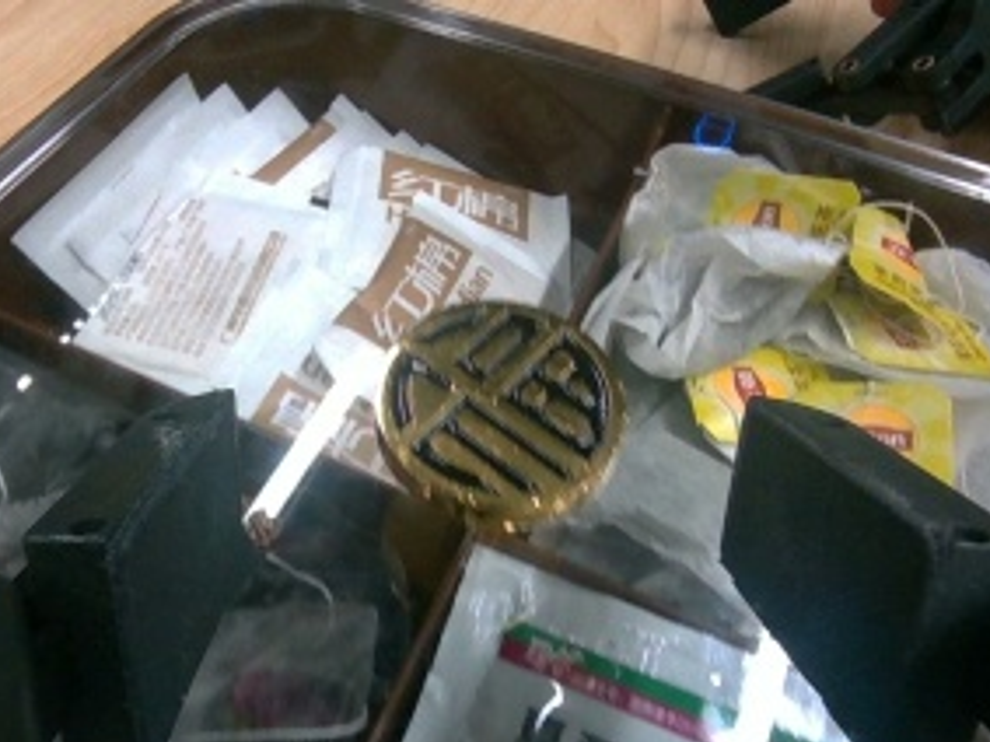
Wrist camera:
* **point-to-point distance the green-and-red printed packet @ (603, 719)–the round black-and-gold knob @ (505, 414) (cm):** 5
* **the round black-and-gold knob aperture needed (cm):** 3
